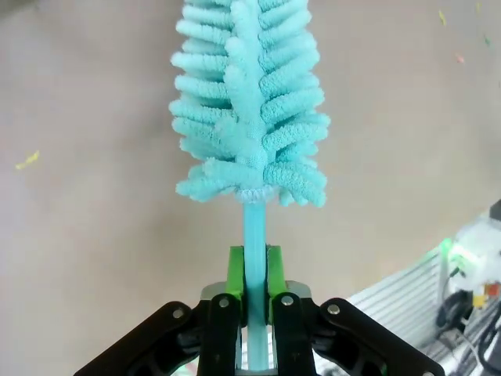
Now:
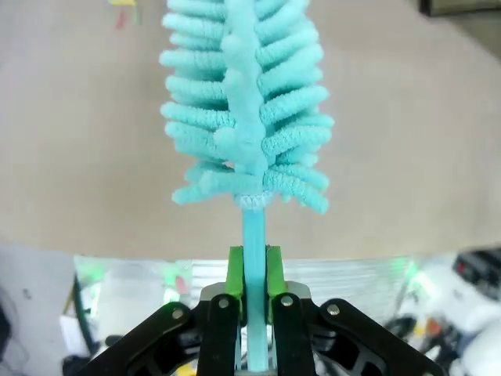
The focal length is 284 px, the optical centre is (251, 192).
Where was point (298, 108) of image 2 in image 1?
moved
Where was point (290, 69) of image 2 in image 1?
moved
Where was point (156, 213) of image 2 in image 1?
[102, 337]
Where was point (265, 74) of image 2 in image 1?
moved
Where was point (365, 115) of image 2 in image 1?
hidden
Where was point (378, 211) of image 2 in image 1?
[357, 232]
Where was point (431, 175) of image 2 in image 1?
[412, 151]
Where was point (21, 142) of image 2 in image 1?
out of view
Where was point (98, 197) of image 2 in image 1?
[48, 337]
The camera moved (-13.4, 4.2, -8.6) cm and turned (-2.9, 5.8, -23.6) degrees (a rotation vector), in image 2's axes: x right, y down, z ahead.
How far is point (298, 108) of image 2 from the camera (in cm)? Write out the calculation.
Match in image 1: it moved, so can't triangulate
Depth ≈ 11.3 cm
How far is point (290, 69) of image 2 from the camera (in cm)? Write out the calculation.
Match in image 1: it moved, so can't triangulate
Depth ≈ 10.8 cm
